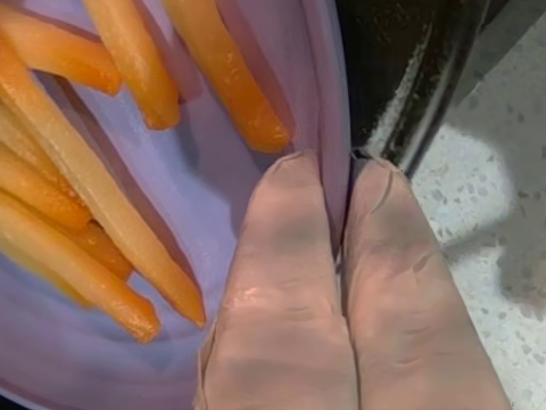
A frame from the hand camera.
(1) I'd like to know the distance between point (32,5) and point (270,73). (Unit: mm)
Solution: 62 mm
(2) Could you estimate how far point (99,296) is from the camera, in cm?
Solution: 16.8 cm
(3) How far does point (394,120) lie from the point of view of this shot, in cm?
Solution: 13.9 cm
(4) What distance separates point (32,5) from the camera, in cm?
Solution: 15.9 cm
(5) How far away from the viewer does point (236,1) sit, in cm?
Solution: 13.0 cm
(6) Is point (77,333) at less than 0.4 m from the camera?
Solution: yes
